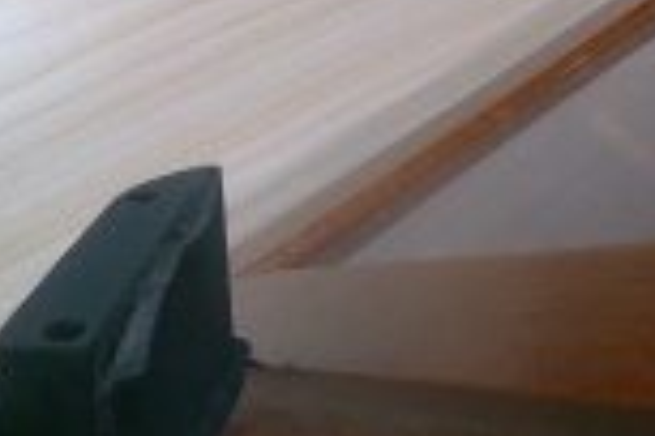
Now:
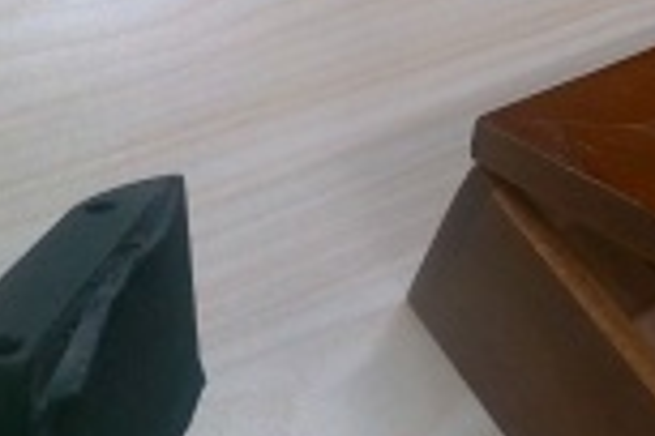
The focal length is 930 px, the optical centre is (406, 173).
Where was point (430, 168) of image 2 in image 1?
hidden
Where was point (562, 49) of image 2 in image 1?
[298, 146]
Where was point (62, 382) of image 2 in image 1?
on the gripper
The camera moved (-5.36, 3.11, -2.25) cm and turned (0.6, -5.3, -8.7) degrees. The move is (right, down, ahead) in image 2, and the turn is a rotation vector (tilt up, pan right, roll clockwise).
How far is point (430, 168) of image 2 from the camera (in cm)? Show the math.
Match in image 1: hidden, so can't triangulate
Depth by eye ≈ 24.4 cm
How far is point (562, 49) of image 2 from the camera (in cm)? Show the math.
Match in image 1: (298, 146)
Lens distortion: small
Corrected for the turn = (298, 146) rotated by (-0.6, 5.3, 8.7) degrees = (389, 146)
Disparity in x = 389 − 562 = -173 px
Pixels from centre = 389 − 406 = -17 px
Depth = (focal length × move right − pixels from centre × move ahead) ÷ disparity = (930 × (-5.36) − (-17) × (-2.25)) ÷ (-173) = (-4984.8 − 38.25) ÷ (-173) = -5023.05 ÷ (-173) = 29.0 cm
